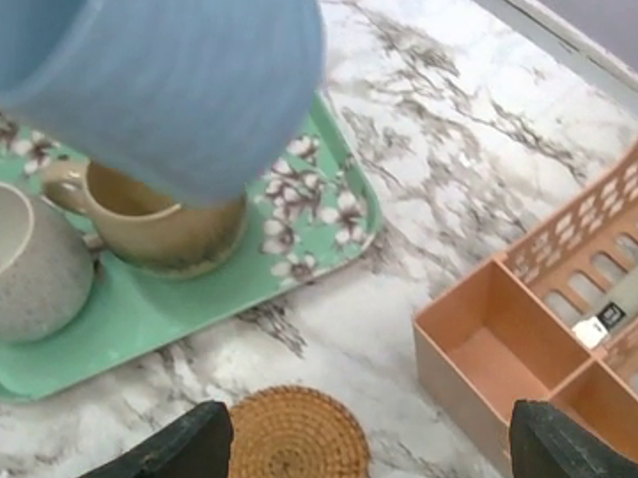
Query: What's the horizontal offset of the cup at [27, 289] from the tool tip in this view? Roughly is fine. Use a full sentence.
Result: The lateral offset of the cup at [27, 289] from the gripper fingertips is 22 centimetres to the left.
Query: What's the horizontal offset of the mint tray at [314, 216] from the tool tip in this view? Roughly is fine. Use a full sentence.
Result: The lateral offset of the mint tray from the gripper fingertips is 5 centimetres to the left.
